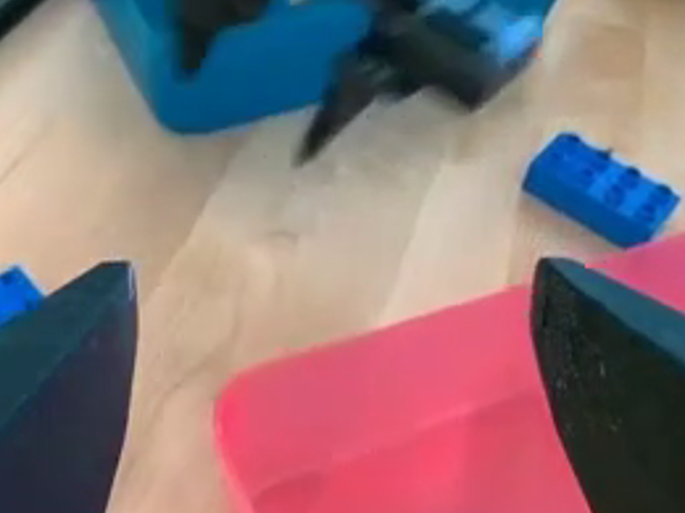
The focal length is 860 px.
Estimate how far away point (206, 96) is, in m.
0.417
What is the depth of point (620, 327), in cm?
8.4
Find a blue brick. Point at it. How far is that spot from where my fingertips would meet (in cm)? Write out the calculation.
Where the fingertips would meet: pixel (334, 310), depth ≈ 11.0 cm
Blue brick: pixel (578, 180), depth ≈ 39.9 cm
Ahead = object depth − fingertip depth = 39.9 − 11.0 = 28.9 cm
Right of the fingertips ≈ 14.1 cm
Down from the fingertips ≈ -1.0 cm
Straight-line distance = √(ahead² + right² + down²) = √(28.9² + 14.1² + (-1.0)²) = 32.2 cm
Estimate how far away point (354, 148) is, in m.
0.437
